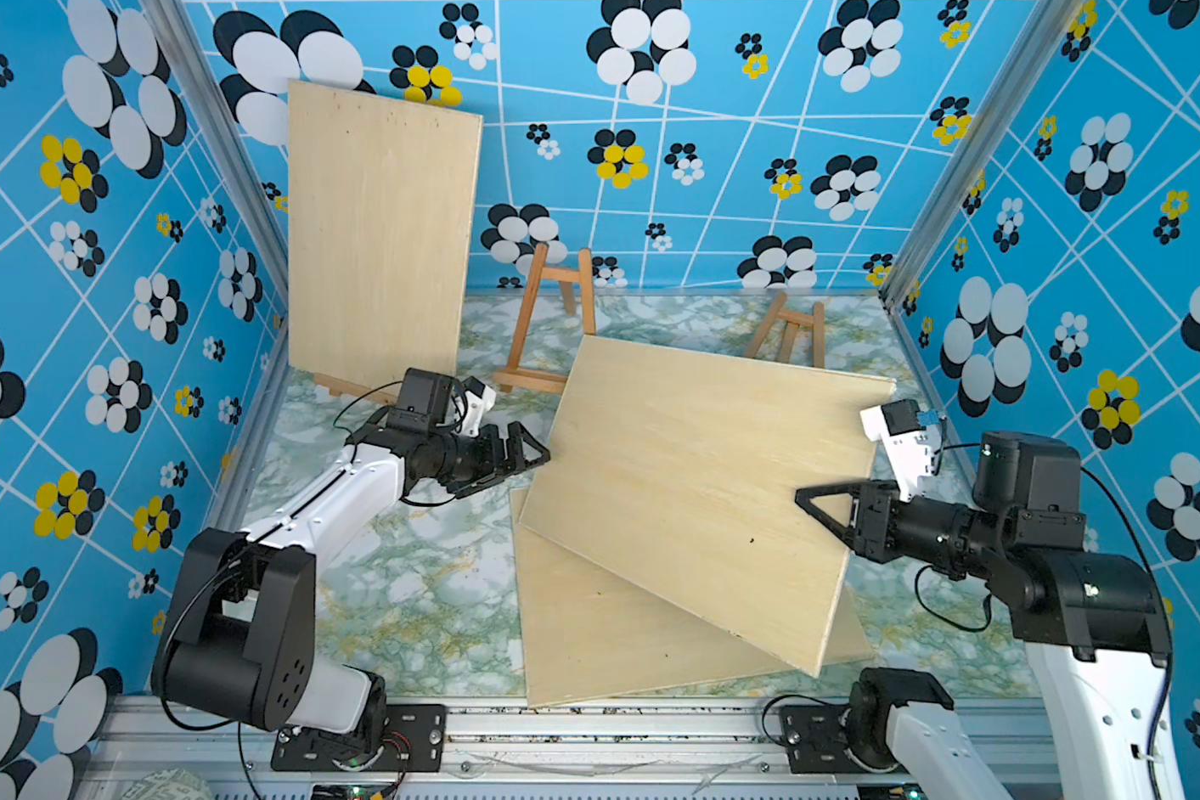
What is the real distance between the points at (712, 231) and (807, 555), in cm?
68.6
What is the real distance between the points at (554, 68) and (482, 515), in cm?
68.0
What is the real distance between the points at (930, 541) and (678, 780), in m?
0.425
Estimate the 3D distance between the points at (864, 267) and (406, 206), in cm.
88.4
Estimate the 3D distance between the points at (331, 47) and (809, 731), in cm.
110.3
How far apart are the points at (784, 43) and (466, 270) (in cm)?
56.7
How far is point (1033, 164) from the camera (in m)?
0.900
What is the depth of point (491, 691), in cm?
79.0
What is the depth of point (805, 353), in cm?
113.6
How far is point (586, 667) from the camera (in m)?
0.804
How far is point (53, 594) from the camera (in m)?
0.689
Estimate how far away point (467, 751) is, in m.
0.749
